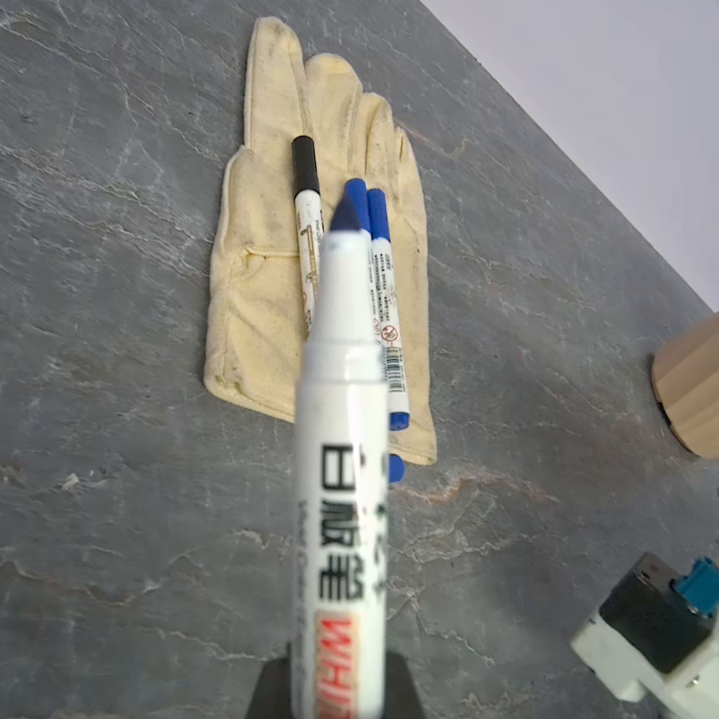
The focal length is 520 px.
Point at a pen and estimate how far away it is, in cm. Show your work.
Pixel: (339, 479)
Edge pixels: (294, 530), (386, 530)
Size in the image = 386 − 294 = 92 px
True size ≈ 1.2 cm
Distance from the camera = focal length × true size / size in the image = 520 × 1.2 / 92 = 6.8 cm
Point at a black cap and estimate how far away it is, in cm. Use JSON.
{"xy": [303, 151], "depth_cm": 28.1}
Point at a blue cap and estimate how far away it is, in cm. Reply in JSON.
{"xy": [375, 193], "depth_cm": 30.4}
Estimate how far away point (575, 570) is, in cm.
32.5
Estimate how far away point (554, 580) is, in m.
0.310
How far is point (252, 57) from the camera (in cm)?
30.3
